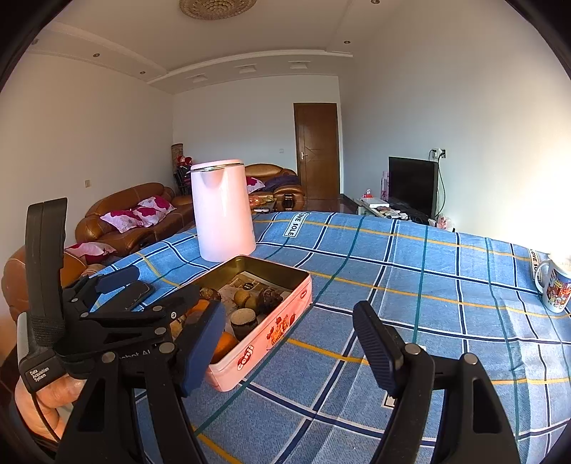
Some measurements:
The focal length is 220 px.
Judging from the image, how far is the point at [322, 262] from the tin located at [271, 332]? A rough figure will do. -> about 9 inches
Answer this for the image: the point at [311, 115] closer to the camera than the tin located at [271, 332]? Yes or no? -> no
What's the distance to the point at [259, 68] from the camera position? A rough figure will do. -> about 120 inches
